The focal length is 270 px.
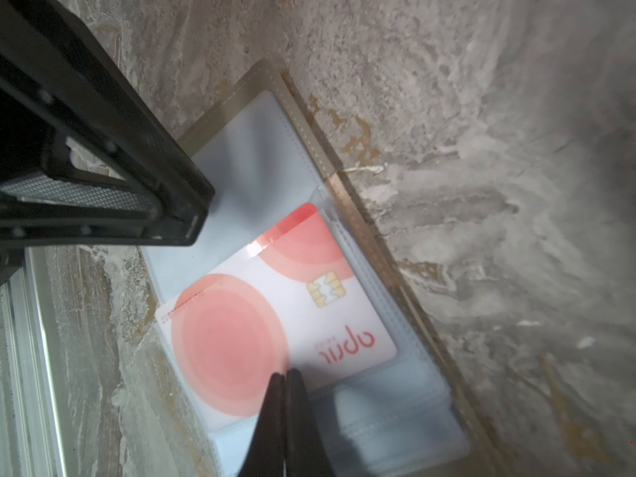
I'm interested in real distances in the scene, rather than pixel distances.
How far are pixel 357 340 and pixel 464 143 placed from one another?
6.8cm

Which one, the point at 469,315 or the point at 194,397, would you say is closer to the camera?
the point at 469,315

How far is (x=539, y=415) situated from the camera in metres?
0.083

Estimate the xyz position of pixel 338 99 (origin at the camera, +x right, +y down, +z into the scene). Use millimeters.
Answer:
(7, -51, 105)

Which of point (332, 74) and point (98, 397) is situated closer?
point (332, 74)

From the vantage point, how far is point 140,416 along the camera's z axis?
132 mm

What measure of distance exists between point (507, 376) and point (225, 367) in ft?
0.311

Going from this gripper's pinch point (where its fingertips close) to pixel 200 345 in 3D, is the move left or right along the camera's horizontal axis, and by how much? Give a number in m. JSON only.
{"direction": "left", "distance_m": 0.037}

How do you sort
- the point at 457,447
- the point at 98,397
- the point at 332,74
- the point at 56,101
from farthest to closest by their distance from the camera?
1. the point at 98,397
2. the point at 332,74
3. the point at 457,447
4. the point at 56,101

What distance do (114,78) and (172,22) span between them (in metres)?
0.087

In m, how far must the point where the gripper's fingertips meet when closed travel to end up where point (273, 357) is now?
0.010

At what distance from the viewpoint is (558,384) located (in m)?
0.082

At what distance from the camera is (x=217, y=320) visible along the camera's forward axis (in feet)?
0.352

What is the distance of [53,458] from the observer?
0.520 feet

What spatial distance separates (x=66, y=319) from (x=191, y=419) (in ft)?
0.393

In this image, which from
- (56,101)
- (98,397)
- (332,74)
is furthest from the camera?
(98,397)

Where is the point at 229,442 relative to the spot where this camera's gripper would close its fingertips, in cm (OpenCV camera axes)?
(-2.2, 2.8, 1.0)

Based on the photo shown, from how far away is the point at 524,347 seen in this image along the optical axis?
0.278 feet

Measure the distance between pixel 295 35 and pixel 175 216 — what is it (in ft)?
0.294

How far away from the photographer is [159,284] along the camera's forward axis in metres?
0.124

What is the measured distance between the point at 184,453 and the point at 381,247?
130 mm

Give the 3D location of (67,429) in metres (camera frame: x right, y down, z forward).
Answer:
(-0.163, 0.118, 0.154)

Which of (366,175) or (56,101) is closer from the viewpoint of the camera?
(56,101)

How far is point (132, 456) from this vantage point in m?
0.133

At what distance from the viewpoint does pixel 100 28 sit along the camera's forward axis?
0.531 feet

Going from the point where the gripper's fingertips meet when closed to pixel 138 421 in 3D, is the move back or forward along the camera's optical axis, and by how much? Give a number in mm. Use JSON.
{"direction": "forward", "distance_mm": 39}

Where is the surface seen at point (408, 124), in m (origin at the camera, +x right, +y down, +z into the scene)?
(0.030, -0.037, 0.097)
